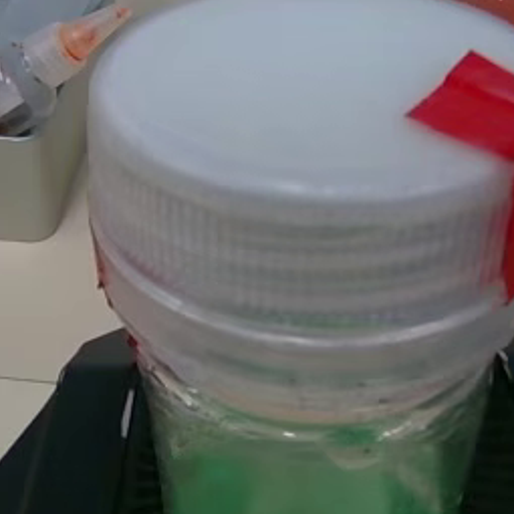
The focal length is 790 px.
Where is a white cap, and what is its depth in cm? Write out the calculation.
Pixel: (301, 242)
Edge pixels: (91, 173), (505, 222)
Size in pixels = √((505 - 91)² + (222 - 173)²) = 417 px
True size ≈ 3.1 cm
Distance = focal length · true size / size in pixels = 790 · 3.1 / 417 = 5.9 cm
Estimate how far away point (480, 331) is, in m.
0.061
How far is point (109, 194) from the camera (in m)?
0.061
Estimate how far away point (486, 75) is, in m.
0.064
